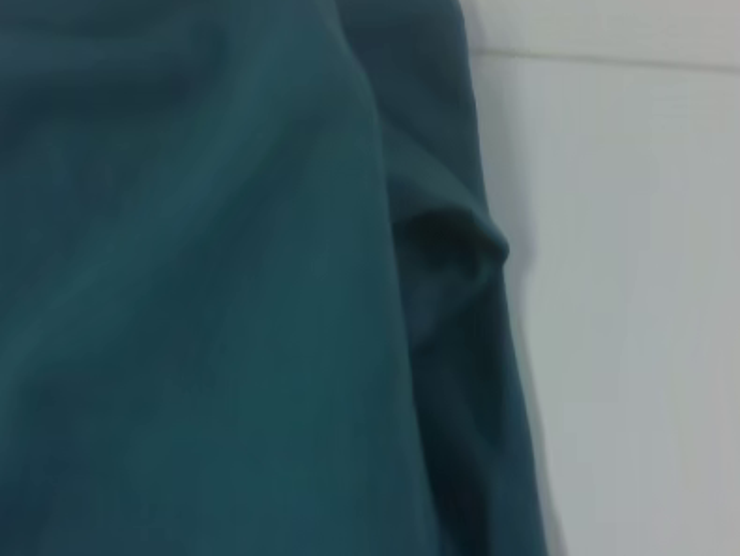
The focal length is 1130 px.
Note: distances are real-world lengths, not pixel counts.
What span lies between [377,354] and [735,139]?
0.13 m

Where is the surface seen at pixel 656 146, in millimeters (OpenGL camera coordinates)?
(71, 32, -292)

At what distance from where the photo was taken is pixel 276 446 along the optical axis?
20.4 centimetres

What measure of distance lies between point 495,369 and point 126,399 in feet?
0.26

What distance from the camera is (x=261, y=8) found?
23.0cm

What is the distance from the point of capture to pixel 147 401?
209 millimetres

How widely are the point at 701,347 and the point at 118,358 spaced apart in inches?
4.99

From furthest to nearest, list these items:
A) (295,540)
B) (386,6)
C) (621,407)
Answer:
(386,6), (621,407), (295,540)

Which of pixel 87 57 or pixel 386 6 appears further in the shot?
pixel 386 6

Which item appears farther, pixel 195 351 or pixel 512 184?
pixel 512 184

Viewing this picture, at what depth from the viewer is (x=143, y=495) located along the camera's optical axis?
203 millimetres

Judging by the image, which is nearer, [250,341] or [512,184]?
[250,341]

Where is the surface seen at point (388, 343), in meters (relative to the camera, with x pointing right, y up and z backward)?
(0.004, -0.012, -0.212)

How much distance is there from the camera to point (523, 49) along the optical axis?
1.029 feet

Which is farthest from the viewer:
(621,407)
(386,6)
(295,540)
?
(386,6)

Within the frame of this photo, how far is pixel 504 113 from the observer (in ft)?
0.98

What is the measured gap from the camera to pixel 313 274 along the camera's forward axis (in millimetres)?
215

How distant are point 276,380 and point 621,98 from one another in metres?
0.14

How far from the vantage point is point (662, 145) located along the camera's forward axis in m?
0.29

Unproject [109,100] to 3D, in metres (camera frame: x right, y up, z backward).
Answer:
(-0.053, 0.036, -0.230)

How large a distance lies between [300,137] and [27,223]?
58 mm

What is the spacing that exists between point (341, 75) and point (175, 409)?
2.86 inches

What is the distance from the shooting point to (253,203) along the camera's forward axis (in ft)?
0.71
